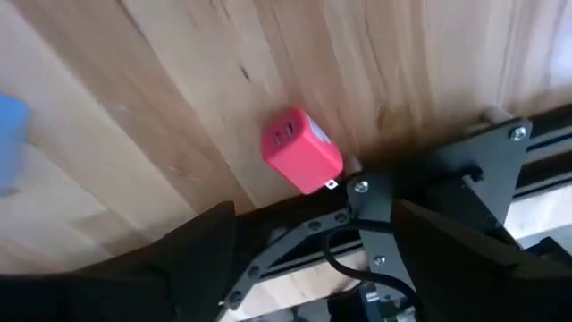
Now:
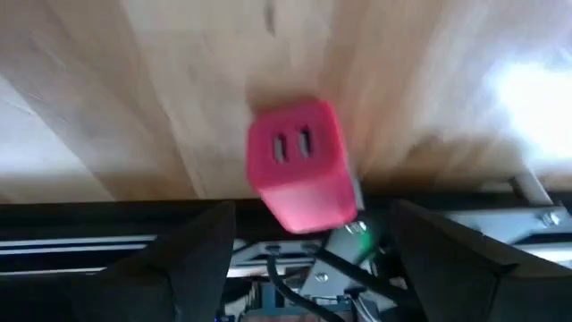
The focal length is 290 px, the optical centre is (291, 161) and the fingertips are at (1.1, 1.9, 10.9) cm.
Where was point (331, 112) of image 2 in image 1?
[299, 110]
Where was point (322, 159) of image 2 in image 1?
[296, 132]
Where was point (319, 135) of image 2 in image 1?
[294, 123]
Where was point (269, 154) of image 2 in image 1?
[272, 143]
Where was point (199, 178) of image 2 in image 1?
[250, 189]
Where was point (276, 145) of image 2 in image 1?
[276, 138]
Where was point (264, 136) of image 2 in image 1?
[268, 136]
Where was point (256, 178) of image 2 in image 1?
[267, 155]
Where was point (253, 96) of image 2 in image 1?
[256, 118]
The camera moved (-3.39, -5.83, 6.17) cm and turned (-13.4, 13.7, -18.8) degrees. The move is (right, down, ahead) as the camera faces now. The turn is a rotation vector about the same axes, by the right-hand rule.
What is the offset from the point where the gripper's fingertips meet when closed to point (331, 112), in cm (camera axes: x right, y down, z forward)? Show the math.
Match in image 1: (299, 110)
Lens distortion: small
Without the rotation = (299, 110) rotated by (13.4, -13.7, 18.8) degrees = (257, 29)
Shift in y = 29 − 112 = -83 px
Pixels from centre = 29 − 161 = -132 px
Depth = (focal length × move down − pixels from centre × move ahead) / shift = (290 × (-5.83) − (-132) × 6.17) / (-83) = (-1690.7 − (-814.44)) / (-83) = -876.26 / (-83) = 10.6 cm
Right of the camera = (x − centre x) × depth / focal length = (331 − 291) × 10.6 / 290 = 1.5 cm
Down from the camera = (y − centre y) × depth / focal length = (112 − 161) × 10.6 / 290 = -1.8 cm
From the fingertips = (right, down, depth) − fingertips = (1.5, -1.8, 10.6) − (1.1, 1.9, 10.9) = (0.4, -3.7, -0.3) cm
Between the fingers? no
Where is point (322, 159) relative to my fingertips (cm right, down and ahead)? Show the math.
Match in image 1: (296, 132)
Lens distortion: small
Without the rotation = (296, 132) rotated by (13.4, -13.7, 18.8) degrees = (247, 52)
Shift in y = 52 − 159 = -107 px
Pixels from centre = 52 − 161 = -109 px
Depth = (focal length × move down − pixels from centre × move ahead) / shift = (290 × (-5.83) − (-109) × 6.17) / (-107) = (-1690.7 − (-672.53)) / (-107) = -1018.17 / (-107) = 9.5 cm
Right of the camera = (x − centre x) × depth / focal length = (322 − 291) × 9.5 / 290 = 1.0 cm
Down from the camera = (y − centre y) × depth / focal length = (159 − 161) × 9.5 / 290 = -0.1 cm
From the fingertips = (right, down, depth) − fingertips = (1.0, -0.1, 9.5) − (1.1, 1.9, 10.9) = (-0.1, -2.0, -1.4) cm
Between the fingers? no
